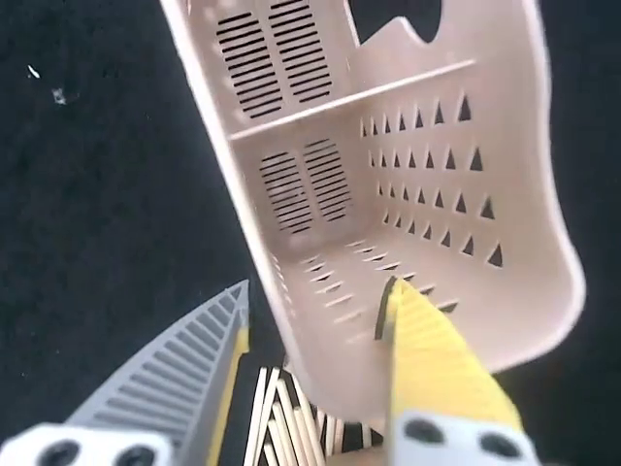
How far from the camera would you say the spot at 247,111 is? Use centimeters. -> 25 cm.
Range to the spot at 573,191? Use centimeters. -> 27 cm.
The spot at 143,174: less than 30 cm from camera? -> Yes.
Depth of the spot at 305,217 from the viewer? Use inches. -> 10 in.
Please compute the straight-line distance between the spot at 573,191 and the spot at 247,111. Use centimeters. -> 21 cm.
